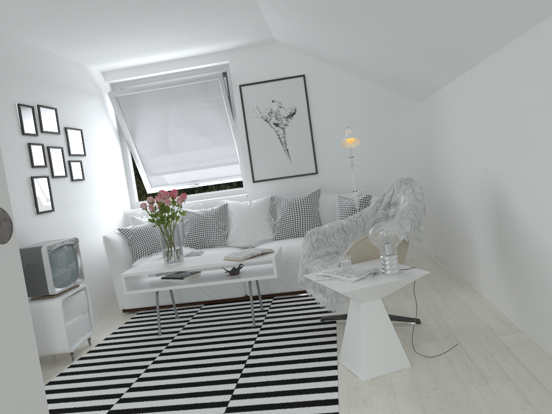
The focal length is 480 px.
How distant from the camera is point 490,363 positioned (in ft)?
8.12

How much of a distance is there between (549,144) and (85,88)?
431 cm

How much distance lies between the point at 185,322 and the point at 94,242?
141cm

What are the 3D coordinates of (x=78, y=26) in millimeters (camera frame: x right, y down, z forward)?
(-1568, -1435, 3805)

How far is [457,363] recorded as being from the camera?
8.29 feet

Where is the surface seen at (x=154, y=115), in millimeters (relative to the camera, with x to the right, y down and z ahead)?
(-1375, -1040, 5408)

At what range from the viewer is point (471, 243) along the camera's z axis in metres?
3.70

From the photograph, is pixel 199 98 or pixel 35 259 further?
pixel 199 98

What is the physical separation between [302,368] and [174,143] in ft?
11.8

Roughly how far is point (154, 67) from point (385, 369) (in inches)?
163

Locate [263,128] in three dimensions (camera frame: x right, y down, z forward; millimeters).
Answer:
(-132, -860, 5209)

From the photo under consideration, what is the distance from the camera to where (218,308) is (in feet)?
13.9

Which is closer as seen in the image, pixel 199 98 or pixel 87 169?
pixel 87 169

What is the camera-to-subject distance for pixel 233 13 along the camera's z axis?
3998mm

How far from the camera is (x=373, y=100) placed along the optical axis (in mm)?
5056

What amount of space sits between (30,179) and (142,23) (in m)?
1.56

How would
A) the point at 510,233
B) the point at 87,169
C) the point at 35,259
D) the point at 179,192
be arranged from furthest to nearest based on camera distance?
the point at 179,192
the point at 87,169
the point at 35,259
the point at 510,233

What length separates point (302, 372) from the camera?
2.68 metres

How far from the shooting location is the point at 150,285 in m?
3.77

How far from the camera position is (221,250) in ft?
15.0

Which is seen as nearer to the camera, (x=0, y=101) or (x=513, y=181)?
(x=513, y=181)

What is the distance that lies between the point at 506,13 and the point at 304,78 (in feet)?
10.1

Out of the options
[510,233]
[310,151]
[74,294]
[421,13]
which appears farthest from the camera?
[310,151]
